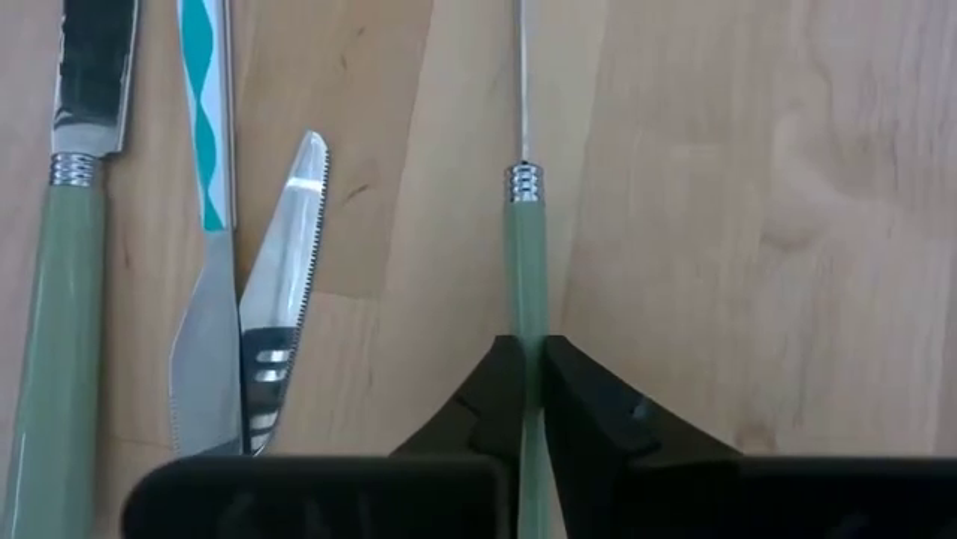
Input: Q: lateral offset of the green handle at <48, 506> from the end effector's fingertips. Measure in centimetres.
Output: Best guess: 11.3 cm to the left.
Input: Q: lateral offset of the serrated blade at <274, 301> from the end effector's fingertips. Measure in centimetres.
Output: Best guess: 6.2 cm to the left.
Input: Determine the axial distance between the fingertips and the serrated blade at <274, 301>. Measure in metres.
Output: The serrated blade at <274, 301>: 0.013 m.
